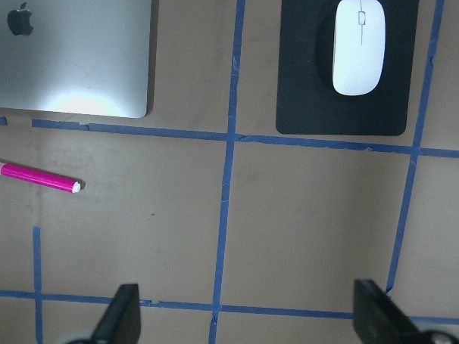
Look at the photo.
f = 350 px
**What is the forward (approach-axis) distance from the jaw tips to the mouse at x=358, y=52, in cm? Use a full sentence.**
The remaining forward travel before the fingers are even with the mouse at x=358, y=52 is 25.9 centimeters.

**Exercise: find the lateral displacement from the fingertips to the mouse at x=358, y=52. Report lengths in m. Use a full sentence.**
With respect to the gripper tips, the lateral displacement of the mouse at x=358, y=52 is 0.149 meters to the right.

